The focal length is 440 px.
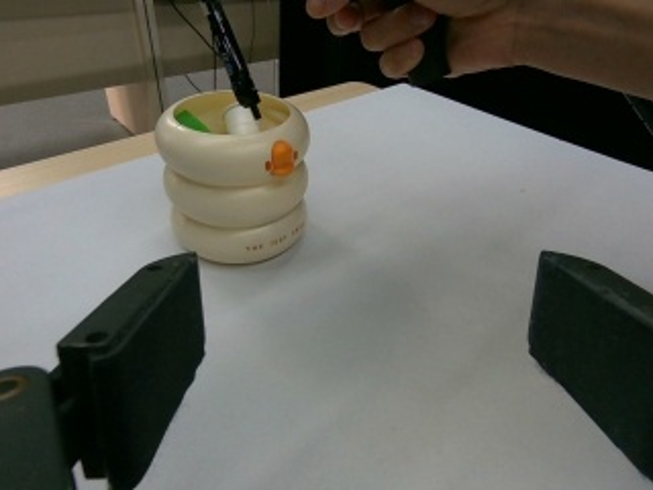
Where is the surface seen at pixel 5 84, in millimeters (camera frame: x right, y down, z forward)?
(-1004, -501, 1387)

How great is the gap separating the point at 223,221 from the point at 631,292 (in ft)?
0.82

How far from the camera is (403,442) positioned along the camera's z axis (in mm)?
225

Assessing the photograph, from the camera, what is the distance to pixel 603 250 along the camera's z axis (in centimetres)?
36.9

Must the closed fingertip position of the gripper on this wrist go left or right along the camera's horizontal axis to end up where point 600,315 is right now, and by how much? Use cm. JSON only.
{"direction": "right", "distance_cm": 3.9}

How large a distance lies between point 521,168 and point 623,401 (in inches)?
17.87

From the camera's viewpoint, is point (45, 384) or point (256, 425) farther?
point (256, 425)

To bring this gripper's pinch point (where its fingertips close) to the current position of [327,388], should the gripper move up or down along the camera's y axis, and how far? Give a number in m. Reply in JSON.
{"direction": "down", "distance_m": 0.073}

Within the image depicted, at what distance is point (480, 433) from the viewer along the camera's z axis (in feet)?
0.76

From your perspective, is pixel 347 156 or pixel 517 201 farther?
pixel 347 156

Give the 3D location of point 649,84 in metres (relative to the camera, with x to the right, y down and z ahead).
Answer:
(0.147, -0.073, 0.198)

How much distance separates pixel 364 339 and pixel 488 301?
0.10 metres

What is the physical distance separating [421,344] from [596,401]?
0.652 ft

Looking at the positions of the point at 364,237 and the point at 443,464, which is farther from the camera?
the point at 364,237

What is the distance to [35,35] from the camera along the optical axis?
1384 mm

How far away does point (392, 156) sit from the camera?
1.599 feet

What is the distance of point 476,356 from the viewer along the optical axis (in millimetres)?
271

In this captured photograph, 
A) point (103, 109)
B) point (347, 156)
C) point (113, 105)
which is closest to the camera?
point (347, 156)

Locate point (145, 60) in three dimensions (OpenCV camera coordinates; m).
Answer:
(-0.676, -0.692, 1.662)

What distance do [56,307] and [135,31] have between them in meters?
1.63

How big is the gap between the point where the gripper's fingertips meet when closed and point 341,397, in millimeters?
151

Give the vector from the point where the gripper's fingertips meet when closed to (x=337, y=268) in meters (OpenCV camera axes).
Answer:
(-0.003, 0.010, 0.217)

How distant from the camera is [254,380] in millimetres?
248

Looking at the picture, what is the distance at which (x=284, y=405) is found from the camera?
237mm

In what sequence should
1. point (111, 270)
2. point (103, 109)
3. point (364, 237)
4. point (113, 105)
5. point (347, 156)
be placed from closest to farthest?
point (111, 270) → point (364, 237) → point (347, 156) → point (113, 105) → point (103, 109)

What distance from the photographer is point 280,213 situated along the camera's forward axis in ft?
1.00

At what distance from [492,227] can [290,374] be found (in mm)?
231
